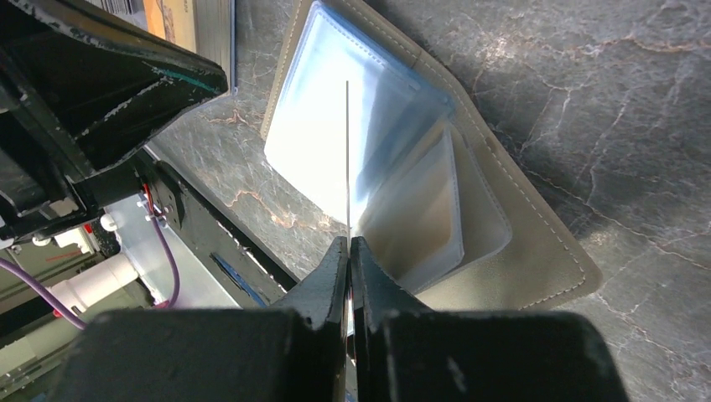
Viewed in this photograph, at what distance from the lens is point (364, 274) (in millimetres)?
101

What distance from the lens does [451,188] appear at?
0.129 meters

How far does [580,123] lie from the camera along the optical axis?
11.4 centimetres

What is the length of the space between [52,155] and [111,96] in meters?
0.032

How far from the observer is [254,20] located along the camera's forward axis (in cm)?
19.8

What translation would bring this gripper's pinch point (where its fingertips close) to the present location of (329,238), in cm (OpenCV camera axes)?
(-1.5, 0.7, 9.4)

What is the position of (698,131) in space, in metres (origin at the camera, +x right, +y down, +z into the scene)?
(0.093, -0.019, 0.097)

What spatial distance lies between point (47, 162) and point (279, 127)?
0.094 m

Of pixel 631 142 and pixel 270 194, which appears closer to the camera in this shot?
pixel 631 142

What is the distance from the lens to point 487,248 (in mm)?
138

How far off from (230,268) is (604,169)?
1.192ft

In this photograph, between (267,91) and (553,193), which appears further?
(267,91)

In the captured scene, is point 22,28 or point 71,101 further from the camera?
point 71,101

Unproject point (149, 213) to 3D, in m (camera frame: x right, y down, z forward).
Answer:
(-0.301, 0.016, 0.530)

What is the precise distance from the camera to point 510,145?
13.3 centimetres

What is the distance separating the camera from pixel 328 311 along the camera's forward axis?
0.076 meters

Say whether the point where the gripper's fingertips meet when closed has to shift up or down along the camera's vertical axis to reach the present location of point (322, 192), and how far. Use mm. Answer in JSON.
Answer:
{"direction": "up", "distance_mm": 22}

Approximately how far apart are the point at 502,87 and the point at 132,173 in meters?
0.442

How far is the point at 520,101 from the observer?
124mm

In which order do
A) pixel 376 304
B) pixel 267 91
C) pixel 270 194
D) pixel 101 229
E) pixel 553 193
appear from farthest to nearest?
pixel 101 229 → pixel 270 194 → pixel 267 91 → pixel 553 193 → pixel 376 304

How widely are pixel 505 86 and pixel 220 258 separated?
0.357 metres

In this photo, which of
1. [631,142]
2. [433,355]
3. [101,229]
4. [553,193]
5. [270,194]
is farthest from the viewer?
[101,229]

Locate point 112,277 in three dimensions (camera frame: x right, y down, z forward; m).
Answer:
(-0.584, 0.182, 0.871)

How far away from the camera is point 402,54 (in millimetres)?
139

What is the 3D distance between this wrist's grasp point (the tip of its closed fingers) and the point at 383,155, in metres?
0.041

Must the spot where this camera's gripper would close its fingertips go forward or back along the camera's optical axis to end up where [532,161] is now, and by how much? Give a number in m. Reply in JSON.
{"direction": "back", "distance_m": 0.020}

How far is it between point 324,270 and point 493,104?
0.278 feet
